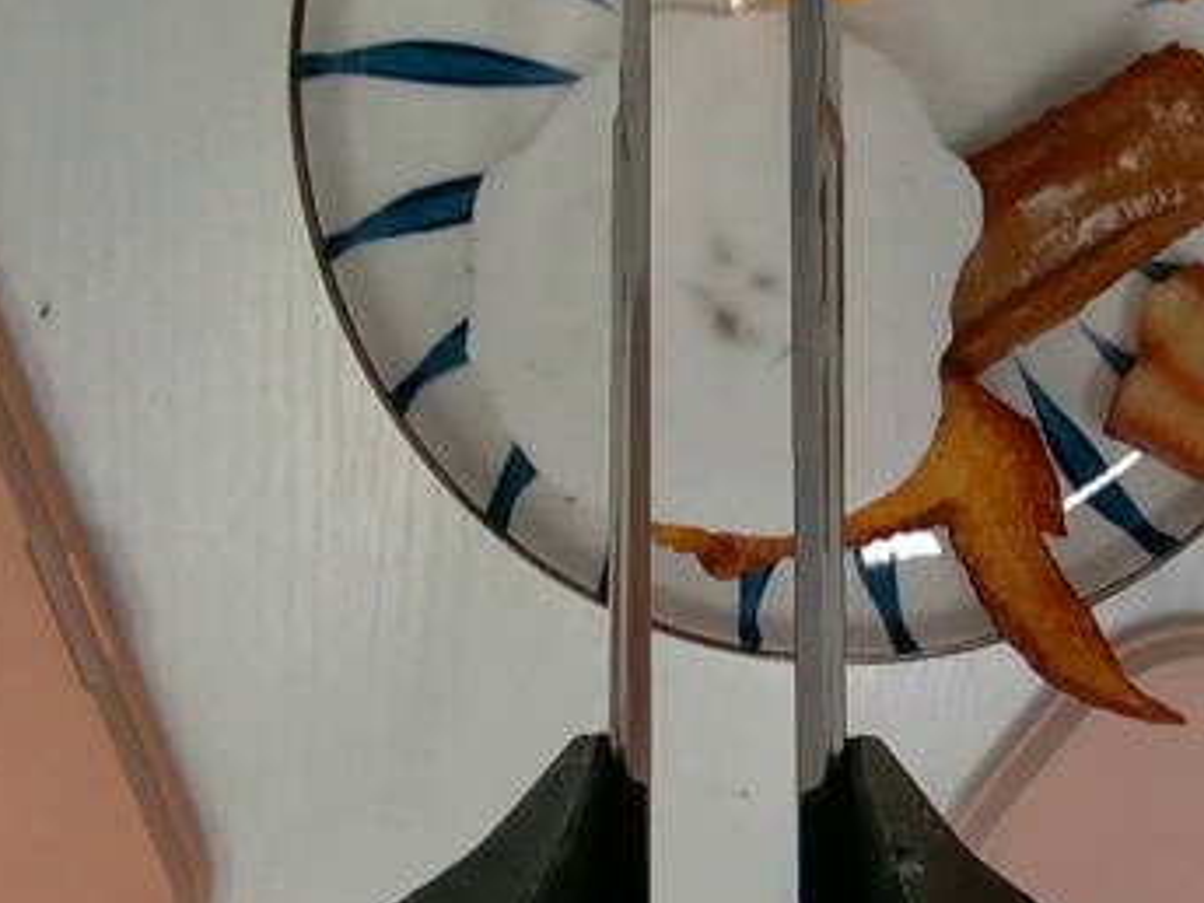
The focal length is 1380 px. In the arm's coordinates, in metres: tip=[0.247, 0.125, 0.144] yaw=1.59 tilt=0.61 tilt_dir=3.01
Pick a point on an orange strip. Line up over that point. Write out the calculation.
Orange strip: pixel (1020, 558)
Where the gripper would land: (672, 526)
Gap right in the picture ~ 0.065 m
Gap up in the picture ~ -0.007 m
Picture right, in the arm's axes = (cos(yaw), sin(yaw)) = (cos(1.59), sin(1.59)) = (-0.019, 1.000)
Picture up, in the arm's axes = (-sin(yaw), cos(yaw)) = (-1.000, -0.019)
Move = gap right * picture right + gap up * picture up = 0.065 * (-0.019, 1.000) + (-0.007) * (-1.000, -0.019) = (0.006, 0.065) m
Goal = tip + move = (0.247, 0.125) + (0.006, 0.065) = (0.253, 0.190) m
Distance to move = sqrt(0.006**2 + 0.065**2) = 0.065 m
Lined up already (within 0.02 m)? 0.065 >= 0.02, so no
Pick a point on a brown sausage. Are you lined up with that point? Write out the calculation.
Brown sausage: pixel (1111, 166)
Where the gripper would land: (672, 526)
Gap right in the picture ~ 0.078 m
Gap up in the picture ~ 0.064 m
Picture right, in the arm's axes = (cos(yaw), sin(yaw)) = (cos(1.59), sin(1.59)) = (-0.019, 1.000)
Picture up, in the arm's axes = (-sin(yaw), cos(yaw)) = (-1.000, -0.019)
Move = gap right * picture right + gap up * picture up = 0.078 * (-0.019, 1.000) + 0.064 * (-1.000, -0.019) = (-0.065, 0.077) m
Goal = tip + move = (0.247, 0.125) + (-0.065, 0.077) = (0.182, 0.202) m
Distance to move = sqrt((-0.065)**2 + 0.077**2) = 0.101 m
Lined up (within 0.02 m)? 0.101 >= 0.02, so no
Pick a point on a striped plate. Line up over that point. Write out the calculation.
Striped plate: pixel (404, 218)
Where the gripper would land: (672, 526)
Gap right in the picture ~ -0.047 m
Gap up in the picture ~ 0.053 m
Picture right, in the arm's axes = (cos(yaw), sin(yaw)) = (cos(1.59), sin(1.59)) = (-0.019, 1.000)
Picture up, in the arm's axes = (-sin(yaw), cos(yaw)) = (-1.000, -0.019)
Move = gap right * picture right + gap up * picture up = -0.047 * (-0.019, 1.000) + 0.053 * (-1.000, -0.019) = (-0.052, -0.048) m
Goal = tip + move = (0.247, 0.125) + (-0.052, -0.048) = (0.195, 0.077) m
Distance to move = sqrt((-0.052)**2 + (-0.048)**2) = 0.071 m
Lined up already (within 0.02 m)? 0.071 >= 0.02, so no
